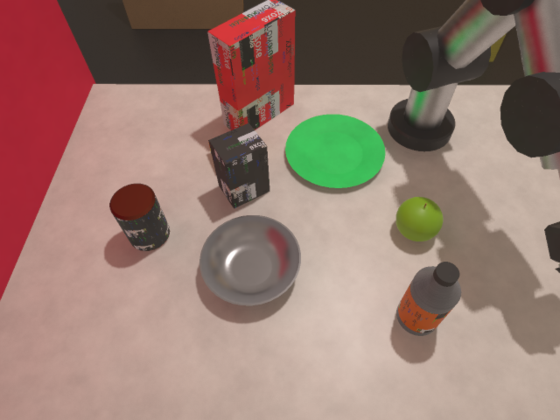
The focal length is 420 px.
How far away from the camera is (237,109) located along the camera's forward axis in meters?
0.834

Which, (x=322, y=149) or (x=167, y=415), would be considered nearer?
(x=167, y=415)

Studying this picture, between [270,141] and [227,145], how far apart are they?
198 mm

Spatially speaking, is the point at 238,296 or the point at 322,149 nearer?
the point at 238,296

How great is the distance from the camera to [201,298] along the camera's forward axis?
69.7 cm

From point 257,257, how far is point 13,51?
55.6 centimetres

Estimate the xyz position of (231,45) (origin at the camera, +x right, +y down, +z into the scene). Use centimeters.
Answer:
(-8.3, -28.3, 71.7)

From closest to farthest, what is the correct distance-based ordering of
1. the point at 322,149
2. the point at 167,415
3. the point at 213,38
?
the point at 167,415 < the point at 213,38 < the point at 322,149

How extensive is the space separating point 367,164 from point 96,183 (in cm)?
54.7

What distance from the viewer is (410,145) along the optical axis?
86.3cm

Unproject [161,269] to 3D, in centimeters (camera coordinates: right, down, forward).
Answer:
(-20.7, 10.3, 73.0)

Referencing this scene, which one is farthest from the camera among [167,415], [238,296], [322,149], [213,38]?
[322,149]

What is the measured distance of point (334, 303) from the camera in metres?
0.688

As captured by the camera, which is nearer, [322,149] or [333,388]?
[333,388]

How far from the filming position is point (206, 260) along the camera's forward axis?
2.312 ft

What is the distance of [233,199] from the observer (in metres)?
0.774

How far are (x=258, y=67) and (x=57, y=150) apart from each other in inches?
17.71

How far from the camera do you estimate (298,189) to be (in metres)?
0.822

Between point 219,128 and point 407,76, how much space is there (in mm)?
404

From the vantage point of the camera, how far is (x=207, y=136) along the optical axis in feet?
2.984

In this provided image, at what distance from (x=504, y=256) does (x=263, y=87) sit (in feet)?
1.807

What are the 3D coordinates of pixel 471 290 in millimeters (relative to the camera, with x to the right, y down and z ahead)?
(319, 133, 697)

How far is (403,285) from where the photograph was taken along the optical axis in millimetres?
703
